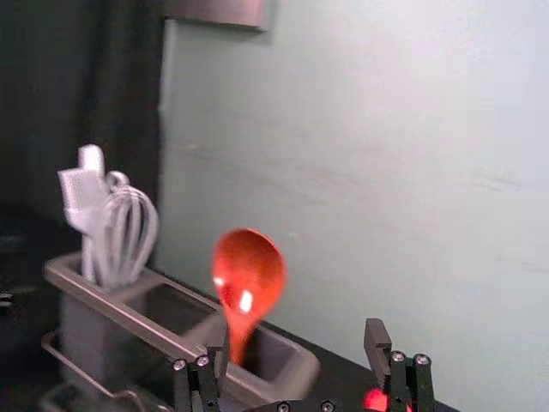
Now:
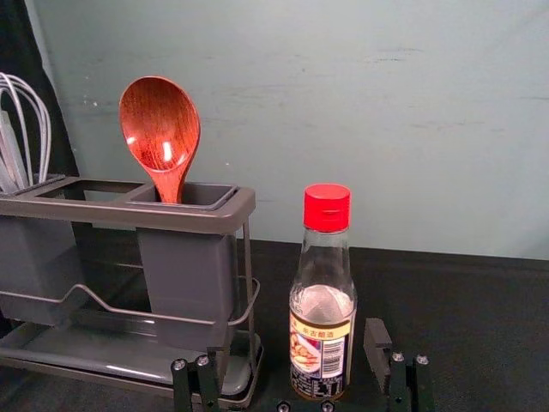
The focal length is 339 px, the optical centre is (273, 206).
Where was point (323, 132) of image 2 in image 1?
[397, 235]
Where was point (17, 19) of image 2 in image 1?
[155, 66]
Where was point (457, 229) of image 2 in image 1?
[521, 382]
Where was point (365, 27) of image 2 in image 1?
[469, 150]
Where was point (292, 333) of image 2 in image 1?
out of view
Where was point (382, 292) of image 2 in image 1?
out of view
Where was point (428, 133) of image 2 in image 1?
[511, 271]
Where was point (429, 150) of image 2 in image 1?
[507, 288]
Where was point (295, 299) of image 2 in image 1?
out of view
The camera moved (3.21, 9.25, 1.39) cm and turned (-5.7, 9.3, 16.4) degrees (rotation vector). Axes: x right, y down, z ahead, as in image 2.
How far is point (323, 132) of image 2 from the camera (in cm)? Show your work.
Match in image 1: (397, 235)
Lens distortion: small
Without the rotation = (397, 235) rotated by (5.7, -9.3, -16.4) degrees = (337, 174)
Disparity in y = 174 - 132 = 42 px
Pixels from centre = 174 - 206 = -32 px
Depth = (focal length * move down - pixels from centre * move ahead) / disparity = (339 * 9.25 - (-32) * 1.39) / 42 = (3135.75 - (-44.48)) / 42 = 3180.23 / 42 = 75.7 cm
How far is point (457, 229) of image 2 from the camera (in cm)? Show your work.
Match in image 1: (521, 382)
Lens distortion: small
Without the rotation = (521, 382) rotated by (5.7, -9.3, -16.4) degrees = (468, 268)
Disparity in y = 268 - 229 = 39 px
Pixels from centre = 268 - 206 = 62 px
Depth = (focal length * move down - pixels from centre * move ahead) / disparity = (339 * 9.25 - 62 * 1.39) / 39 = (3135.75 - 86.18) / 39 = 3049.57 / 39 = 78.2 cm
